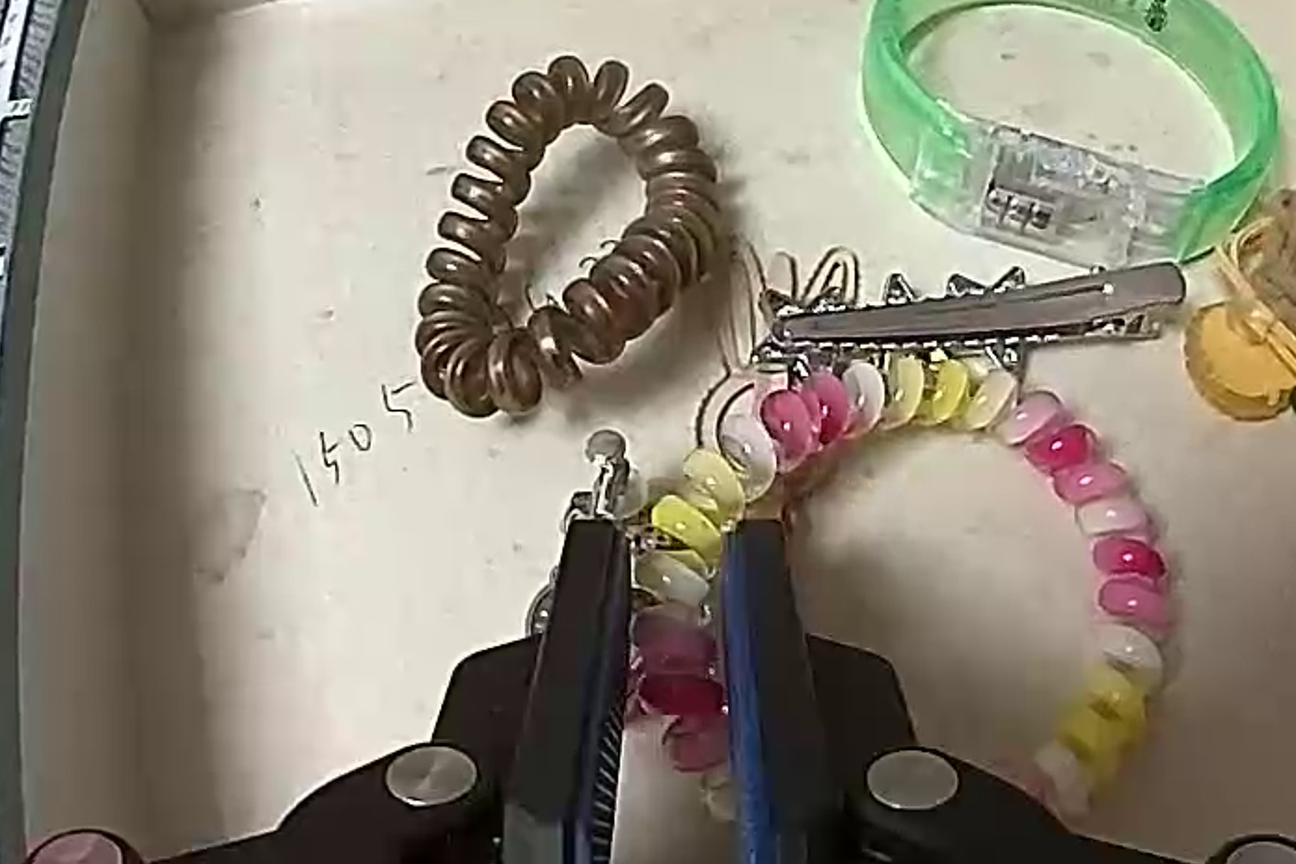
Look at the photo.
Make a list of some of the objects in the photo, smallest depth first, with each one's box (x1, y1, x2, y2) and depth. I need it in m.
1. metal hair clip: [527, 428, 641, 633]; 0.143 m
2. colorful beaded bracelet: [631, 352, 1181, 821]; 0.147 m
3. brown spiral hair tie: [415, 54, 726, 417]; 0.148 m
4. metal hair clip: [750, 263, 1188, 371]; 0.159 m

